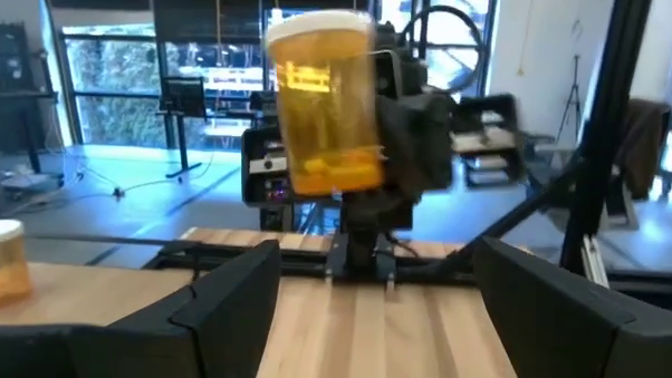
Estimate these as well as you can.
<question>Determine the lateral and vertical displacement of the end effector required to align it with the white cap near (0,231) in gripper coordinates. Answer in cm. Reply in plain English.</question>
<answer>In the gripper frame, pointing the fingers straight at the white cap near (0,231) calls for a shift of 29.0 cm left and 7.4 cm down.</answer>
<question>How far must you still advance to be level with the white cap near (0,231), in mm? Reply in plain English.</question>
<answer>Projected onto the approach axis, the distance from the fingertips to the white cap near (0,231) comes to 165 mm.</answer>
